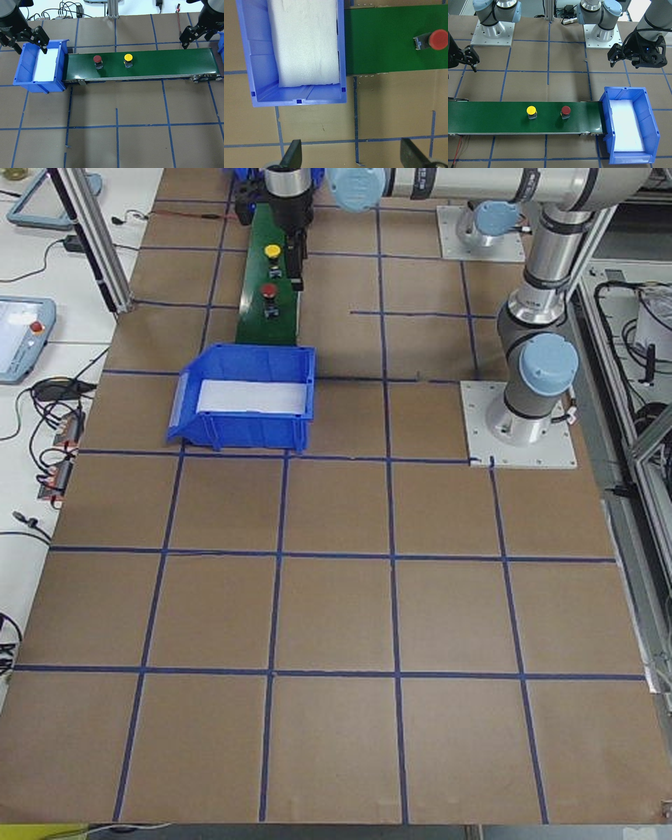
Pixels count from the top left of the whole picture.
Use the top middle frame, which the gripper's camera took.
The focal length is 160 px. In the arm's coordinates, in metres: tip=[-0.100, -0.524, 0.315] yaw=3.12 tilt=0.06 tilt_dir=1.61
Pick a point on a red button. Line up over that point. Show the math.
Red button: pixel (437, 39)
Spot straight below the gripper: (343, 97)
Error right in the picture ≈ 0.196 m
Error up in the picture ≈ 0.114 m
Picture right, in the arm's axes = (cos(yaw), sin(yaw)) = (cos(3.12), sin(3.12)) = (-1.000, 0.022)
Picture up, in the arm's axes = (-sin(yaw), cos(yaw)) = (-0.022, -1.000)
Move = error right × picture right + error up × picture up = 0.196 × (-1.000, 0.022) + 0.114 × (-0.022, -1.000) = (-0.199, -0.110) m
Goal = tip + move = (-0.100, -0.524) + (-0.199, -0.110) = (-0.299, -0.634) m
Length of the move = √((-0.199)² + (-0.110)²) = 0.227 m
Lined up before moving (within 0.02 m)? 0.227 ≥ 0.02, so no
